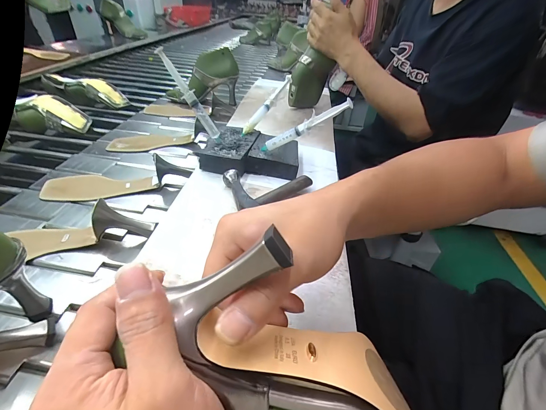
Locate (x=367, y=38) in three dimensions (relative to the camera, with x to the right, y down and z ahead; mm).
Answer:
(688, -1210, 1985)

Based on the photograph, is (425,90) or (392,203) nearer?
(392,203)

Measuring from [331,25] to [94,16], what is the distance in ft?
6.736

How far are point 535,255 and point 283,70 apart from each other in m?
1.534

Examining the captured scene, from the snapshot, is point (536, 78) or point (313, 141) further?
point (536, 78)

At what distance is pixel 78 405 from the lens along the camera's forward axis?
11.1 cm

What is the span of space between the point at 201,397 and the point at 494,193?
33.9cm

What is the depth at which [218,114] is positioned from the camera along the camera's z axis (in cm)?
81.3

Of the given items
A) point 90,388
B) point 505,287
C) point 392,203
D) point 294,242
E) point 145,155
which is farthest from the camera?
point 145,155

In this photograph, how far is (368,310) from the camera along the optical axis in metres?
0.490

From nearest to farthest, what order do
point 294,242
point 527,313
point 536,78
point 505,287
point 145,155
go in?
1. point 294,242
2. point 527,313
3. point 505,287
4. point 145,155
5. point 536,78

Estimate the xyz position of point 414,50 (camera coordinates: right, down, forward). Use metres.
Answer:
(0.377, -0.410, 0.726)

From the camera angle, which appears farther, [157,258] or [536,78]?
[536,78]

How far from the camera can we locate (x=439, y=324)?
44.3cm

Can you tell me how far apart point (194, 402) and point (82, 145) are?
699 millimetres

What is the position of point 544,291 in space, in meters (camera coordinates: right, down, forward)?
(1.297, 0.412, 1.301)

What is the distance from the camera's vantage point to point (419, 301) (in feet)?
1.580

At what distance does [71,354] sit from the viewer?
12.6 centimetres

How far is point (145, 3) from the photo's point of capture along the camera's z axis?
1.838m

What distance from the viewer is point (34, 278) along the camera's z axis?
1.126 feet

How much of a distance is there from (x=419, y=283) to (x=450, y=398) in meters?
0.191

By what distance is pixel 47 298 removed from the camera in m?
0.319

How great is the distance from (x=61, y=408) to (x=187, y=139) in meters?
0.601
